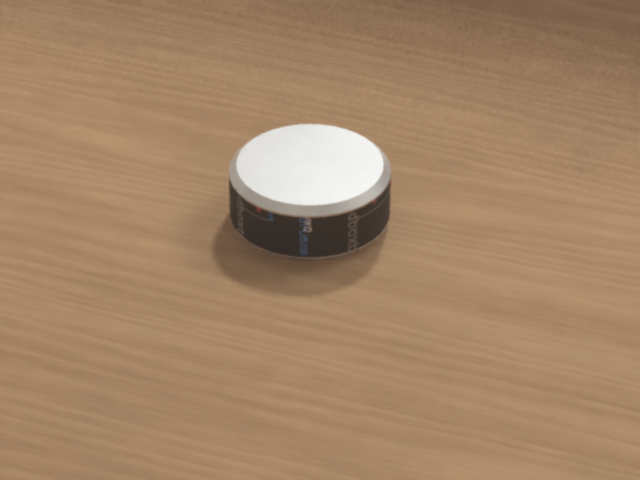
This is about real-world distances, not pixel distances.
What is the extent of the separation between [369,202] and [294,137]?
2.64 inches

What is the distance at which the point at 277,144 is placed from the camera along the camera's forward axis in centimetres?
118.3

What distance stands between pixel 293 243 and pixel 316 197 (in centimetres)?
2.7

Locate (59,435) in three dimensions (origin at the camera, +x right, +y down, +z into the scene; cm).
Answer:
(-12.2, 9.1, 104.3)

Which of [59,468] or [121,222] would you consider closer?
[59,468]

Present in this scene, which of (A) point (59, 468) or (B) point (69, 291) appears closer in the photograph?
(A) point (59, 468)

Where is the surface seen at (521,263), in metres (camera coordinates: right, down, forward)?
(0.104, 0.012, 1.156)

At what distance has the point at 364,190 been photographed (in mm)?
1148

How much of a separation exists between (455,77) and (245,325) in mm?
265

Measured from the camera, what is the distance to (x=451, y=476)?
1020 millimetres

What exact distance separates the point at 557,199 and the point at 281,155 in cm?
15.3

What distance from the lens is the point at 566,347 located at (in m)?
1.098

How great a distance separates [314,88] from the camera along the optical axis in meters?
1.297

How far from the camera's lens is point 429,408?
106.0 cm

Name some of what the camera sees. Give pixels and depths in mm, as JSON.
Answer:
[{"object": "can", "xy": [309, 192], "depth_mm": 1146}]

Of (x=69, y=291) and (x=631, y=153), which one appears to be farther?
(x=631, y=153)

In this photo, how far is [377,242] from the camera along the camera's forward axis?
117.1 centimetres

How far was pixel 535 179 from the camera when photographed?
48.01 inches
